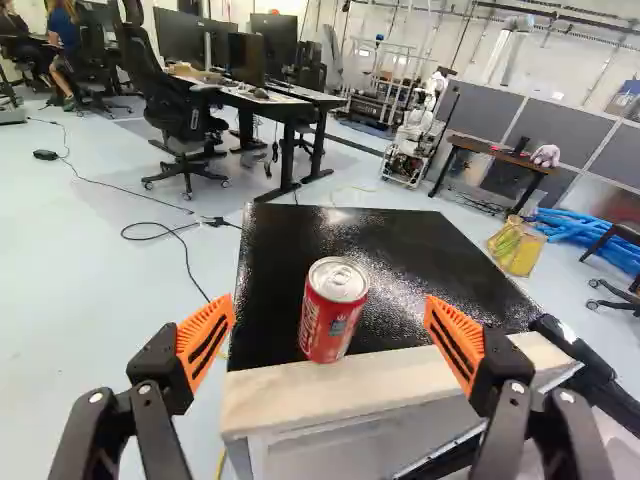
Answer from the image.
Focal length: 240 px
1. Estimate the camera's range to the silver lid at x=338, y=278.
About 21.3 centimeters.
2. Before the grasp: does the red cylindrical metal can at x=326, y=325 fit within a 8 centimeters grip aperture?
yes
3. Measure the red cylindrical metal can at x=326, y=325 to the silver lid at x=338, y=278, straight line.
Best guess: 4.4 centimeters.
